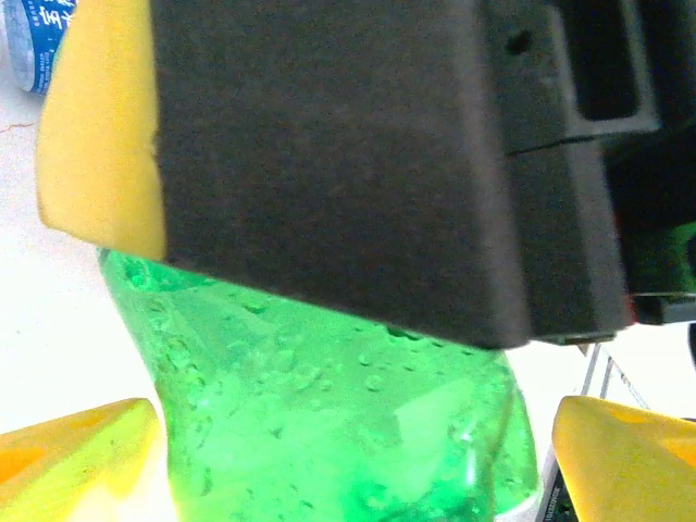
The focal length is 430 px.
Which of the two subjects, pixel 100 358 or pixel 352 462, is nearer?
pixel 352 462

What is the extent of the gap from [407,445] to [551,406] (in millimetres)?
479

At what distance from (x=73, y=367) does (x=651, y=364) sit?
2.265 ft

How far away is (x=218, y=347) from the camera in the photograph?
0.235ft

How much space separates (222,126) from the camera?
0.04 metres

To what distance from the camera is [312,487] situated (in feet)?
0.24

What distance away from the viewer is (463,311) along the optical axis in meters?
0.04

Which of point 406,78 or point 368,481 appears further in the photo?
point 368,481

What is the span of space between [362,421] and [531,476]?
39mm

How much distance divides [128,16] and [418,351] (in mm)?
63

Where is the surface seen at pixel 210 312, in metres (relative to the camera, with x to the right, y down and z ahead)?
(-0.023, 0.009, 0.072)

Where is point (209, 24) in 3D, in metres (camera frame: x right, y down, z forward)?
(-0.015, -0.026, 0.046)

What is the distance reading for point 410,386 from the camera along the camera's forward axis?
7.4 centimetres

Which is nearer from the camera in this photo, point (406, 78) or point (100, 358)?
point (406, 78)

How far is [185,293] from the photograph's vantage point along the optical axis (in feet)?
0.24

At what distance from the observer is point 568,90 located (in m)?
0.05

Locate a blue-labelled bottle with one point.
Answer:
[38,45]

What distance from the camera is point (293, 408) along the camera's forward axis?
0.233ft
